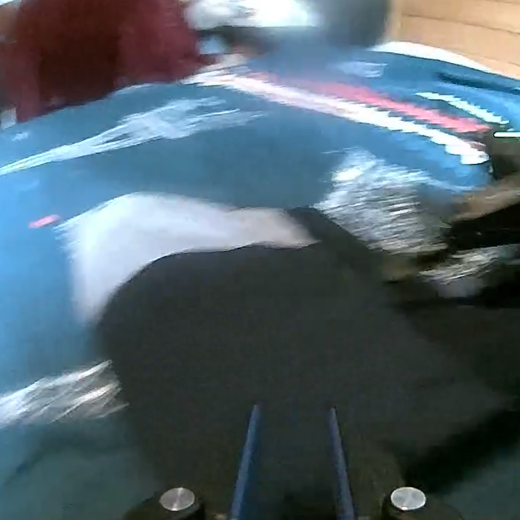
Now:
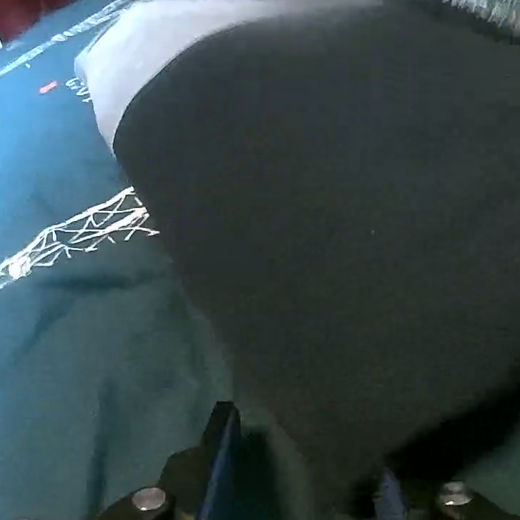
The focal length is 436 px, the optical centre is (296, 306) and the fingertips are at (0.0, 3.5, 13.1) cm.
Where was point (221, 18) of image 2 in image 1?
[183, 241]
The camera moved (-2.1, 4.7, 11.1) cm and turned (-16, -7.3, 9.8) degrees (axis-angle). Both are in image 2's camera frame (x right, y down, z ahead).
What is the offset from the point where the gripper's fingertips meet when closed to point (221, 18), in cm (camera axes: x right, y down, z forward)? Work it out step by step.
Match in image 1: (183, 241)
Lens distortion: too large to triangulate
Estimated depth ≈ 21.8 cm
Right of the camera ≈ -4.5 cm
Down from the camera ≈ -17.3 cm
Offset = (right, down, depth) - fingertips = (-4.5, -17.3, 21.8) - (0.0, 3.5, 13.1) = (-4.5, -20.8, 8.7) cm
Between the fingers? no
